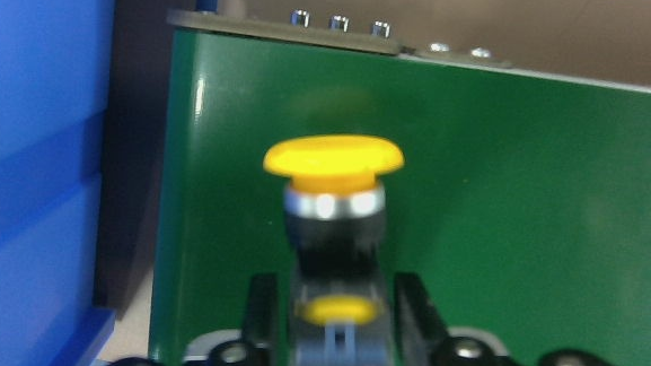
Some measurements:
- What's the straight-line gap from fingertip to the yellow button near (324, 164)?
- Distance is 0.04 metres.
